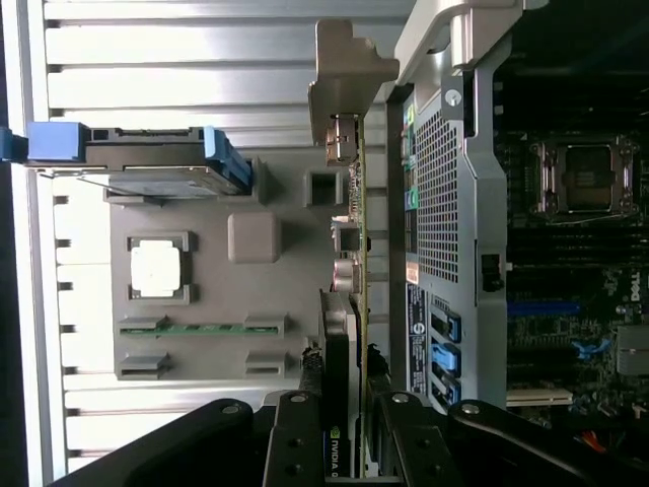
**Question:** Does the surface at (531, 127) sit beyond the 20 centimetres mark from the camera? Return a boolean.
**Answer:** True

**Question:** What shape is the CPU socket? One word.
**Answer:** Square

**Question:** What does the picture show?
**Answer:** A gripper holds a graphics card above a grey tray of computer parts, beside an open computer case with a motherboard.

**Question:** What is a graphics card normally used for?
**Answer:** Rendering images for a display

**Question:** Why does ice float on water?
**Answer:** Ice is less dense than liquid water.

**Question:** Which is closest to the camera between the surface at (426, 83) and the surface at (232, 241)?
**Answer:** The surface at (232, 241).

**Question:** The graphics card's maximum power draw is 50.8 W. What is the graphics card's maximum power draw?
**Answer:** 50.8 W

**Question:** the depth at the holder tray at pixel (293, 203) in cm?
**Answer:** 37.1 centimetres.

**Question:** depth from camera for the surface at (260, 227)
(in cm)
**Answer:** 23.0 centimetres.

